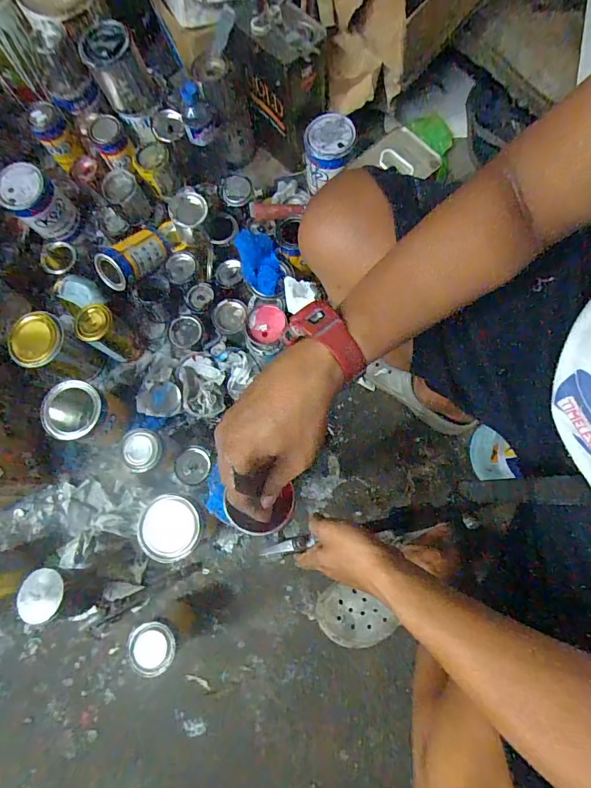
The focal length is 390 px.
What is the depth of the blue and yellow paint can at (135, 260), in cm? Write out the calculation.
Endpoints: (99, 278), (165, 243)
True size ≈ 14.9 cm
Apparent size = √((165 - 99)² + (278 - 243)²) = 75 px
Depth = focal length · true size / apparent size = 390 · 14.9 / 75 = 77.5 cm
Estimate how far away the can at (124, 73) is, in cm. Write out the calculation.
Endpoints: (94, 24), (143, 115)
True size ≈ 19.9 cm
Apparent size = √((143 - 94)² + (115 - 24)²) = 103 px
Depth = focal length · true size / apparent size = 390 · 19.9 / 103 = 75.3 cm
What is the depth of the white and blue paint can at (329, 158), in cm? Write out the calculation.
Endpoints: (316, 117), (316, 193)
True size ≈ 16.1 cm
Apparent size = 193 - 117 = 76 px
Depth = focal length · true size / apparent size = 390 · 16.1 / 76 = 82.6 cm
